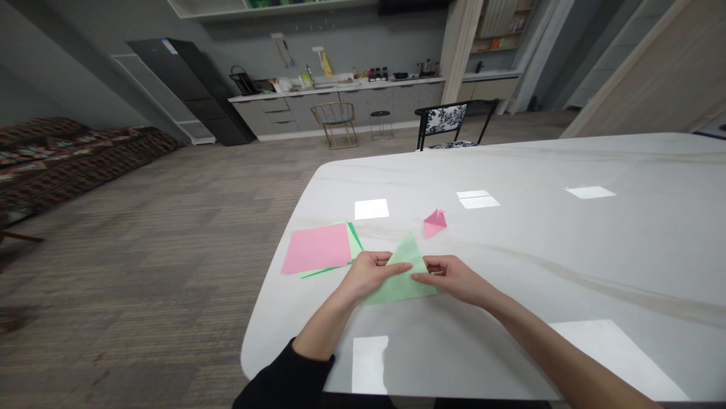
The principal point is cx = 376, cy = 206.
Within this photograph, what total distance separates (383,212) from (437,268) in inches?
9.90

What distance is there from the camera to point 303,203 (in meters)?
0.57

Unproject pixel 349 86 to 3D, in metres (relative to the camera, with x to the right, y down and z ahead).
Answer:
(-0.411, -2.401, 2.709)

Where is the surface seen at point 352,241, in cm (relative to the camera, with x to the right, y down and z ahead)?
(-6.0, 11.5, 44.1)

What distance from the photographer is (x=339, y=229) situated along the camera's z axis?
18.78 inches

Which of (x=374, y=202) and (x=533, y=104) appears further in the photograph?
(x=533, y=104)

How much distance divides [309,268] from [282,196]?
158.0 cm

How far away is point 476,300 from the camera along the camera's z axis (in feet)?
0.79

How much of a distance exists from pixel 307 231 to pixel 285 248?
2.87 inches

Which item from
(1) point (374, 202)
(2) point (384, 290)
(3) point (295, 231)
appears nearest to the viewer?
(2) point (384, 290)

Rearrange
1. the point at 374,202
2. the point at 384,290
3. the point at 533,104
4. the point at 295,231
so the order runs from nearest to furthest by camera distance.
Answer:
the point at 384,290 → the point at 295,231 → the point at 374,202 → the point at 533,104

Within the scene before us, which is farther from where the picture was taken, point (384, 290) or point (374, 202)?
point (374, 202)

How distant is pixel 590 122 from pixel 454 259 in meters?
2.90

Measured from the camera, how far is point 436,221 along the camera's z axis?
1.480ft

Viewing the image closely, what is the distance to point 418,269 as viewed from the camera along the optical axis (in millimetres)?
301

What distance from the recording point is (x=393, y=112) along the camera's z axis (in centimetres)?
293.7

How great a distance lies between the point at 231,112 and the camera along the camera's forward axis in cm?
278.7

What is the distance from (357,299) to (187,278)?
1609 millimetres

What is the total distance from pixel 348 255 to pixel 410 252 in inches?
6.56

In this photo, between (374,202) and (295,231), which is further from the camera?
(374,202)

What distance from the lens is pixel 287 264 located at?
0.41 metres

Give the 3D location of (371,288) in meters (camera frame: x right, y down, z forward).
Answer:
(-0.007, 0.162, 0.268)

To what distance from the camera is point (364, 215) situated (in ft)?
1.69
